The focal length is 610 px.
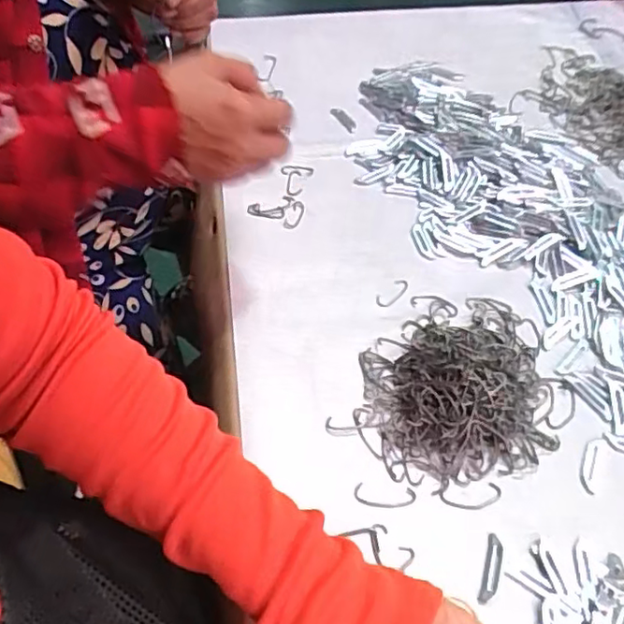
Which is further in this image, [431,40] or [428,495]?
[431,40]

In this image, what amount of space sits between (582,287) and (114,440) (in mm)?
380

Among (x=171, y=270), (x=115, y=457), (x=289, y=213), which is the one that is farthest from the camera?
(x=171, y=270)

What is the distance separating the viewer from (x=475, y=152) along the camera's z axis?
0.58 meters

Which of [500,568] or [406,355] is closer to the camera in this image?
[500,568]

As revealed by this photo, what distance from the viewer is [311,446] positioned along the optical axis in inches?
16.23

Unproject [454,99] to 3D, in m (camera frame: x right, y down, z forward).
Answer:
(0.144, -0.215, 0.620)

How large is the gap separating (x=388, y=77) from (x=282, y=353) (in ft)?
1.25

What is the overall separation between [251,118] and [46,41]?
237 millimetres

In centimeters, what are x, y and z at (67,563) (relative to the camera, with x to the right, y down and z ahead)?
(-13.5, 13.9, 33.5)

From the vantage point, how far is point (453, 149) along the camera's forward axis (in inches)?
22.98

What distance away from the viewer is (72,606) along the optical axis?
331 mm

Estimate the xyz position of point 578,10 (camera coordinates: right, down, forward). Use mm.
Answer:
(342, -387, 788)

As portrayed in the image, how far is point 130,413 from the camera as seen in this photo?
0.31 m

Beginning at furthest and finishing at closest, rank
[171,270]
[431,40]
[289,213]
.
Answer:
[171,270] → [431,40] → [289,213]

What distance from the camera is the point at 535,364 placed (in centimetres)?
45.5

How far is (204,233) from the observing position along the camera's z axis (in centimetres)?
54.9

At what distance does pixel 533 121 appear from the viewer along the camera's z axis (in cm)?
63.9

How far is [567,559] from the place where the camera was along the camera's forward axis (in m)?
0.37

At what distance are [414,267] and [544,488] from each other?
0.20 metres

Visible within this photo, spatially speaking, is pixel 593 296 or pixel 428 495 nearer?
pixel 428 495

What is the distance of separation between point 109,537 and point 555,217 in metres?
0.43

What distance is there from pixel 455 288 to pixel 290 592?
28.7 cm
